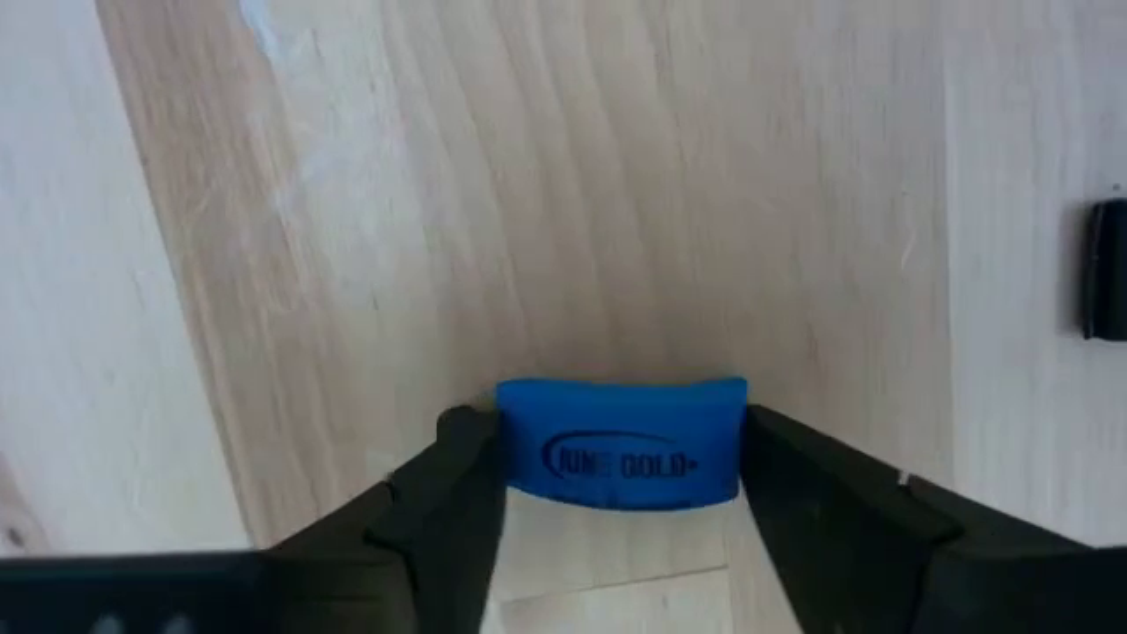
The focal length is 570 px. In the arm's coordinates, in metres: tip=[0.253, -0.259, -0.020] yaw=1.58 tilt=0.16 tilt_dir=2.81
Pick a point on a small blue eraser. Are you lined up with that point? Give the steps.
Small blue eraser: pixel (618, 442)
Spot straight below the gripper: (620, 422)
Gap right in the image ≈ -0.003 m
Gap up in the image ≈ 0.003 m
Image right, in the arm's axes = (cos(yaw), sin(yaw)) = (cos(1.58), sin(1.58)) = (-0.009, 1.000)
Image up, in the arm's axes = (-sin(yaw), cos(yaw)) = (-1.000, -0.009)
Move = gap right × image right + gap up × image up = -0.003 × (-0.009, 1.000) + 0.003 × (-1.000, -0.009) = (-0.003, -0.003) m
New position = tip + move = (0.253, -0.259) + (-0.003, -0.003) = (0.250, -0.262) m
Length of the move = √((-0.003)² + (-0.003)²) = 0.004 m
Lined up (within 0.02 m)? 0.004 < 0.02, so yes
